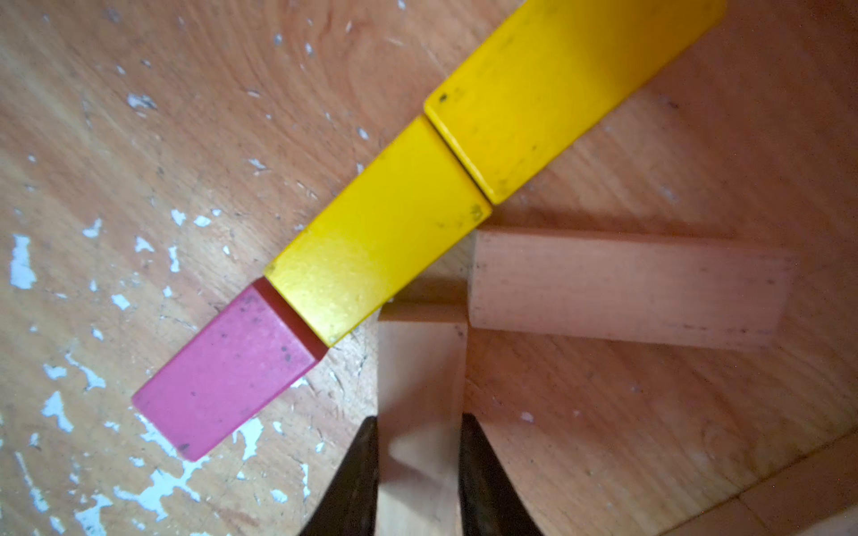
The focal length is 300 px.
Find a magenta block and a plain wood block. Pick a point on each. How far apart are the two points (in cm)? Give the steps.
Magenta block: at (222, 376), depth ≈ 8.9 cm
Plain wood block: at (421, 367), depth ≈ 8.4 cm
Difference across the image ≈ 5.9 cm
Depth difference = 8.9 - 8.4 = 0.5 cm
Total distance = √(difference across the image² + depth difference²) = √(5.9² + 0.5²) = 5.9 cm
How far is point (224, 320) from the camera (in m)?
0.085
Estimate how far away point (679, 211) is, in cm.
8.2
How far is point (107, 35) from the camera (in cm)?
8.7
